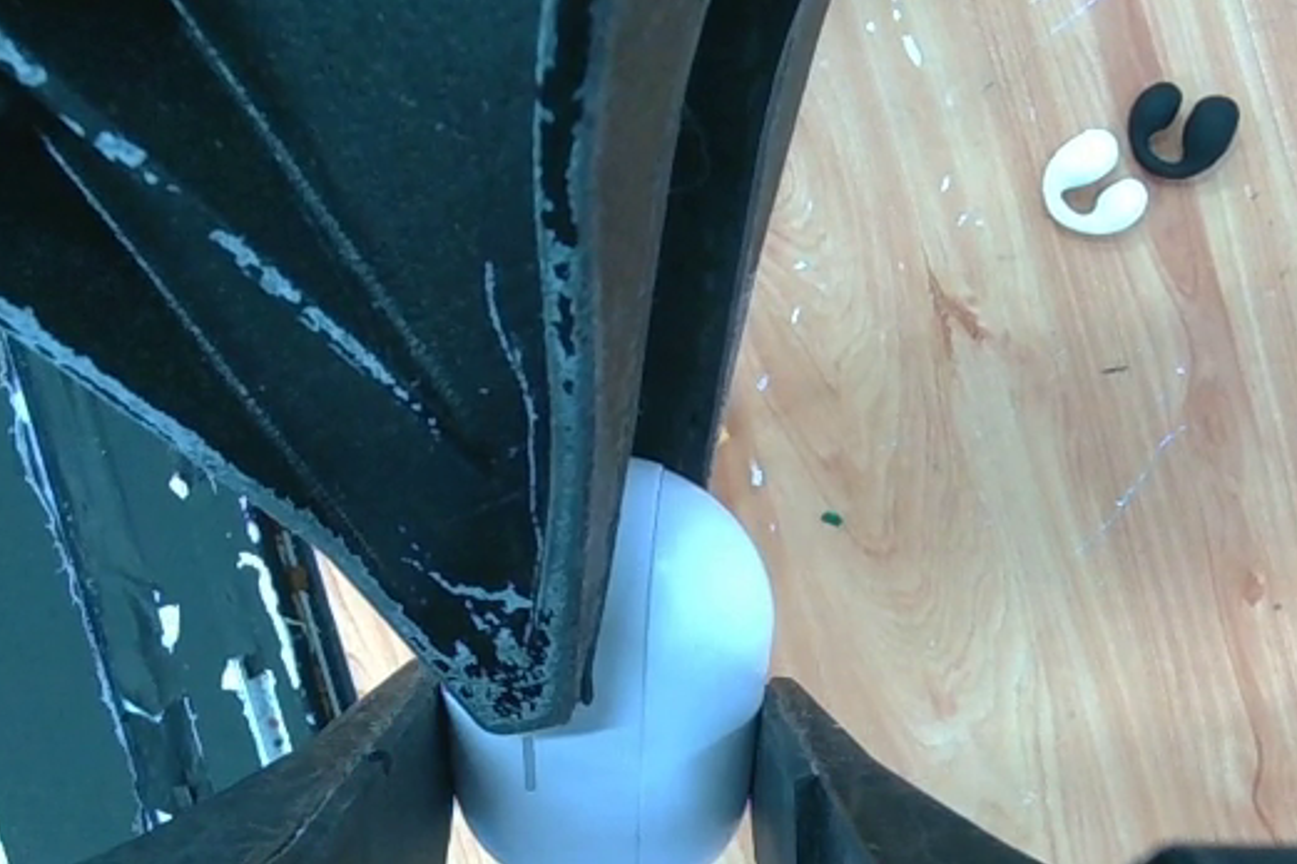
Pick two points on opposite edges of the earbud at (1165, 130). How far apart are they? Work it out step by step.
Physical size: about 2.6 cm
Opposite edges: (1128, 120), (1229, 147)
Size in pixels = sqrt((1229 - 1128)^2 + (147 - 120)^2) = 105 px
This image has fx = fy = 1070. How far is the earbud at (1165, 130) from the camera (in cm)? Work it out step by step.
Distance from the camera = focal length * physical size / size in pixels = 1070 * 2.6 / 105 = 26.5 cm
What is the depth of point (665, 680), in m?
0.122
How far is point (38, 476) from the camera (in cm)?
33.7
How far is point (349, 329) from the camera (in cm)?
8.3
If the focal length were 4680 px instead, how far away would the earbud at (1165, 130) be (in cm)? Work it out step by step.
Distance from the camera = focal length * physical size / size in pixels = 4680 * 2.6 / 105 = 115.9 cm
